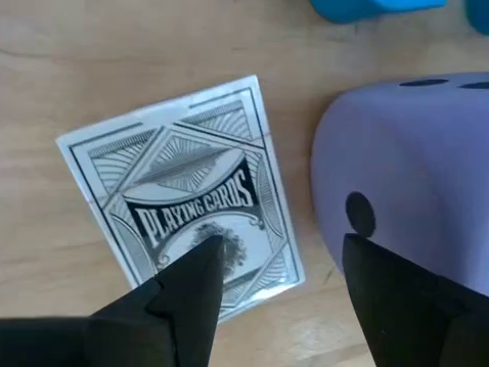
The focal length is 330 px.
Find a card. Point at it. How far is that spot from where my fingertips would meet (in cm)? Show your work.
Where the fingertips would meet: pixel (280, 245), depth ≈ 11.0 cm
Card: pixel (173, 164), depth ≈ 11.2 cm
Forward = object depth - fingertip depth = 11.2 - 11.0 = 0.2 cm
Right of the fingertips ≈ -3.6 cm
Down from the fingertips ≈ -2.7 cm
Total distance = √(forward² + right² + down²) = √(0.2² + (-3.6)² + (-2.7)²) = 4.5 cm
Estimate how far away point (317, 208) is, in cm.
15.1
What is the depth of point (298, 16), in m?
0.130
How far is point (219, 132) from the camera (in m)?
0.114
